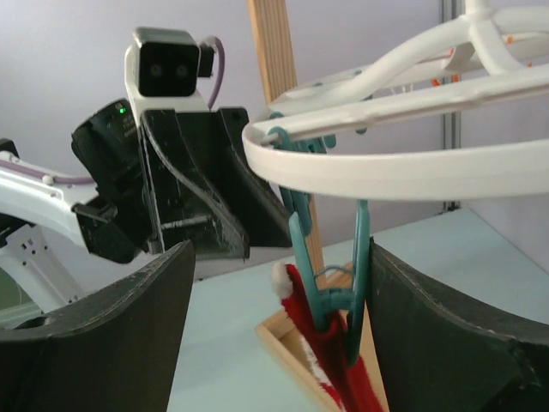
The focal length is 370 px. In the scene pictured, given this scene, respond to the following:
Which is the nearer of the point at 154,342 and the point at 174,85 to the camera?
the point at 154,342

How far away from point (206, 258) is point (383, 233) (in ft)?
2.328

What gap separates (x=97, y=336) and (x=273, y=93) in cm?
44.6

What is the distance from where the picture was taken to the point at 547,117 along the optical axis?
562 mm

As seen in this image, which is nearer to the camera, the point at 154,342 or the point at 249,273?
the point at 154,342

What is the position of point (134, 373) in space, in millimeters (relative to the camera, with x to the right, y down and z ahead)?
(-32, 39, 85)

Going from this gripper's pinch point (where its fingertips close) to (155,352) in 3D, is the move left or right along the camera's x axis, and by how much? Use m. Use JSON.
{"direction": "left", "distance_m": 0.033}

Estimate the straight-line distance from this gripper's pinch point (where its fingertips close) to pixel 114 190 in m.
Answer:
0.225

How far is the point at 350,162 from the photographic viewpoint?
130 millimetres

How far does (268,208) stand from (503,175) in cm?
13.1

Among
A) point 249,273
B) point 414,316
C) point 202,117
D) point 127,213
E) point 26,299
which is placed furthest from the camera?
point 26,299

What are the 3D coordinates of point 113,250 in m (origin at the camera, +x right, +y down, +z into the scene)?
(-0.154, 0.042, 0.357)

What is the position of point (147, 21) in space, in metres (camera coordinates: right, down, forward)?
(-0.229, -0.333, 0.666)

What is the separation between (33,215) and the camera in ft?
1.307

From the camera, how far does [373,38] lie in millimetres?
726

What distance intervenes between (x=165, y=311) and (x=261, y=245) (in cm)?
12.0

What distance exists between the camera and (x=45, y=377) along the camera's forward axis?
54 mm

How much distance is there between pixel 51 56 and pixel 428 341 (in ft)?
2.617

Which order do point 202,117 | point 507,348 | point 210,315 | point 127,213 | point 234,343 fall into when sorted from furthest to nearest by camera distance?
point 210,315 → point 234,343 → point 127,213 → point 202,117 → point 507,348

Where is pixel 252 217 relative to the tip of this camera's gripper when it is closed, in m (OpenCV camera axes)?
(-0.015, -0.010, 0.080)

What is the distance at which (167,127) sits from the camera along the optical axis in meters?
0.234

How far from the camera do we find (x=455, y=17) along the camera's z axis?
2.311ft

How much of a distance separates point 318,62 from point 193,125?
1.828 feet

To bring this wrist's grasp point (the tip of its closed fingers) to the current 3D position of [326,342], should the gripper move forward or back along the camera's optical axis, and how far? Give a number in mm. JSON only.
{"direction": "back", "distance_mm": 24}

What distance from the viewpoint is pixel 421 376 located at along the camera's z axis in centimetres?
8.5

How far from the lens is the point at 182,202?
23.2 cm

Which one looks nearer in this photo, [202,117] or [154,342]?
[154,342]
